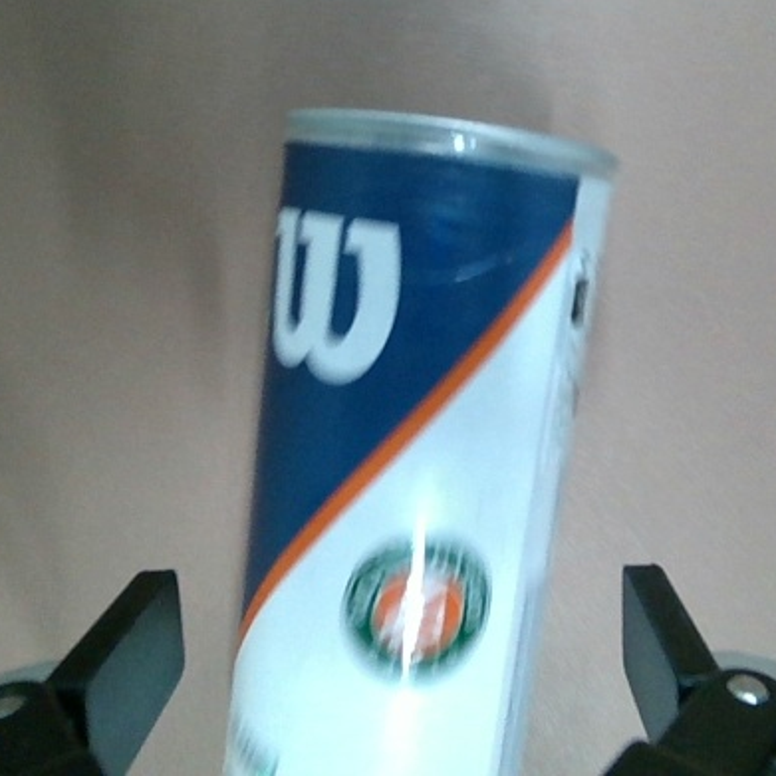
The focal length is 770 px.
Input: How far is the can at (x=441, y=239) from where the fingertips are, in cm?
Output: I estimate 7.5 centimetres.
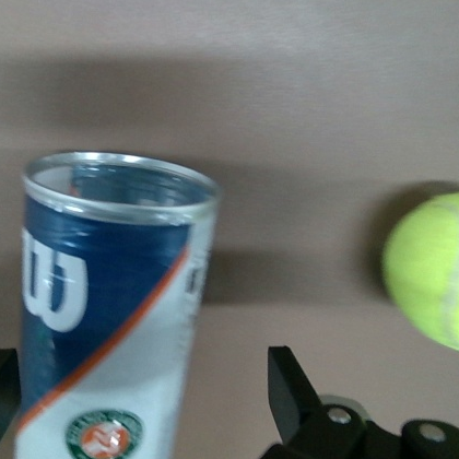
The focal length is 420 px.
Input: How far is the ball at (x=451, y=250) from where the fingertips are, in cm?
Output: I estimate 11.9 centimetres.
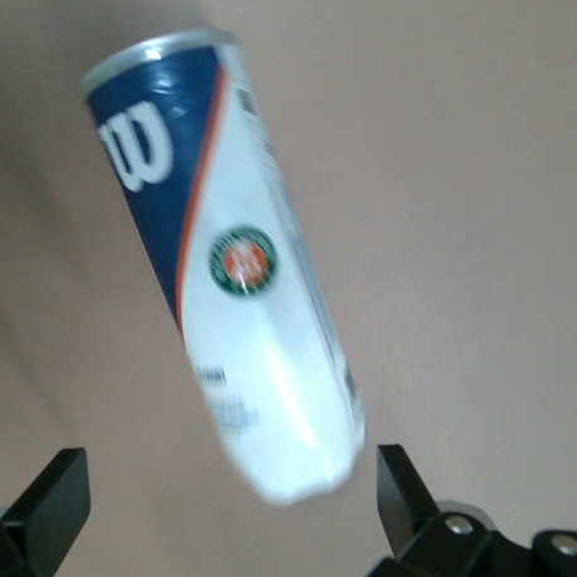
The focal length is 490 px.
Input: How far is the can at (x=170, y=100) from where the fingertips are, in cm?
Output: I estimate 12.8 centimetres.
